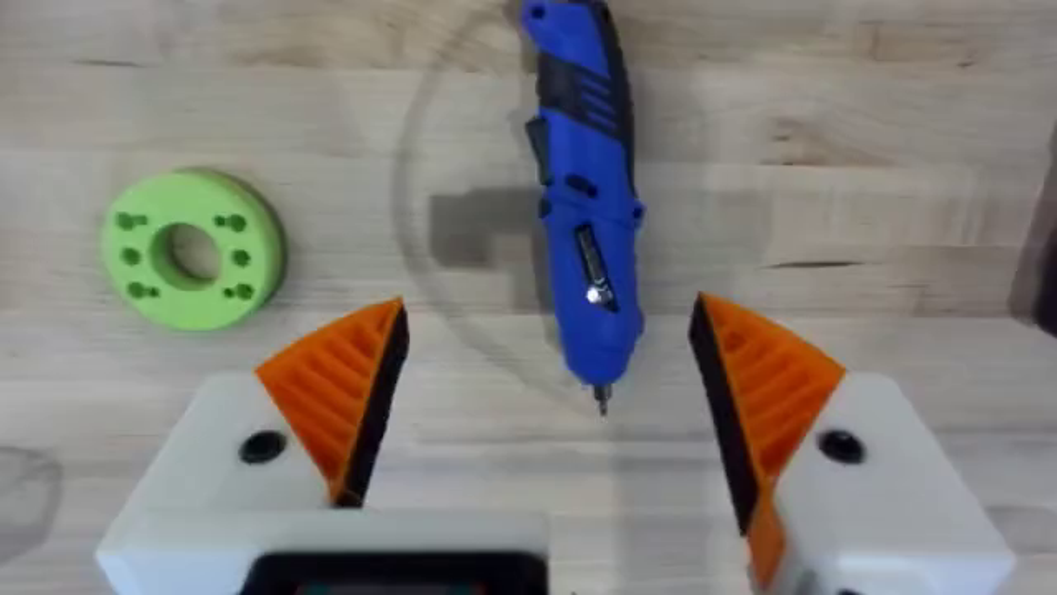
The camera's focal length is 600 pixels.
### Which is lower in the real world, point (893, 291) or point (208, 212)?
point (893, 291)

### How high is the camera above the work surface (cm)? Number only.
34.4

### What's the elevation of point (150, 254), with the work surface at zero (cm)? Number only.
2.0

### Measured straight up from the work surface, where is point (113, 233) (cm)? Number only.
2.0

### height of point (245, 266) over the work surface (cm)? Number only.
2.0

